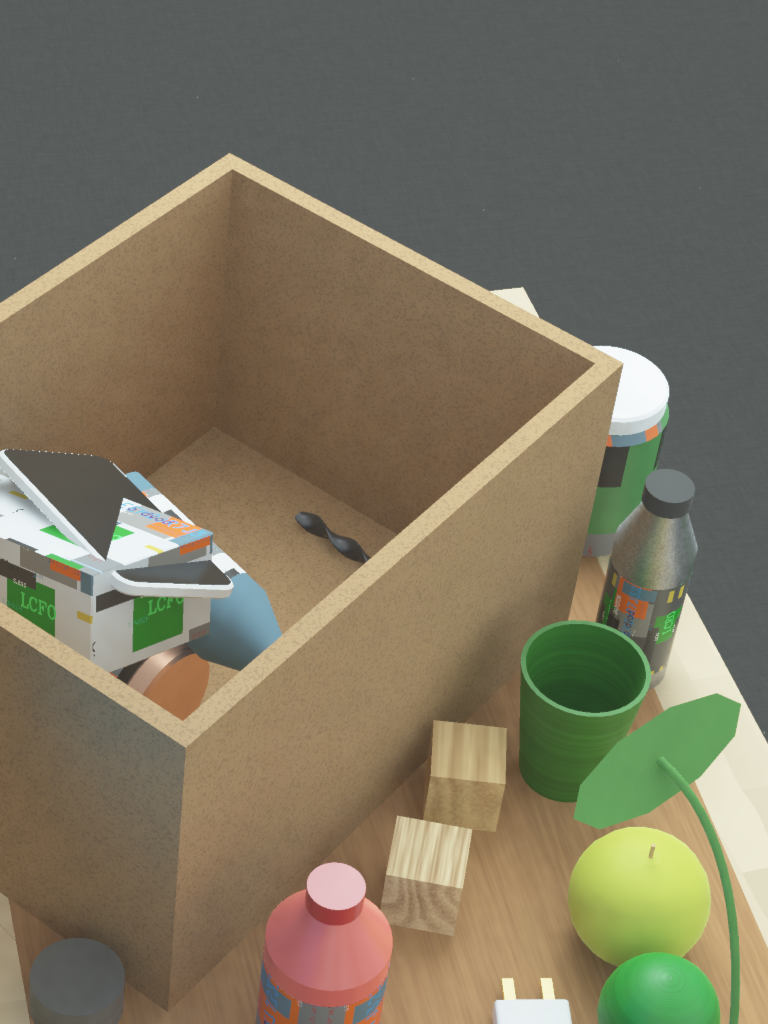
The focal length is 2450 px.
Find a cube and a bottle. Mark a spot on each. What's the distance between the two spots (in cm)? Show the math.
Cube: at (425, 875), depth ~ 137.4 cm
Bottle: at (325, 954), depth ~ 124.2 cm
Difference in the image plane ~ 5.7 cm
Depth difference = 137.4 - 124.2 = 13.2 cm
Distance = sqrt(difference in the image plane**2 + depth difference**2) = sqrt(5.7**2 + 13.2**2) = 14.4 cm
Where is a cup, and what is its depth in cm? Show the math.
Position in the image: (581, 683)
Edges: (520, 710), (637, 712)
Size in pixels = sqrt((637 - 520)**2 + (712 - 710)**2) = 117 px
True size ~ 6.9 cm
Distance = focal length * true size / size in pixels = 2450 * 6.9 / 117 = 144.5 cm
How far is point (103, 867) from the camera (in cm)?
130.3
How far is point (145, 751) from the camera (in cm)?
121.7
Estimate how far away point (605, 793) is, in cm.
101.7
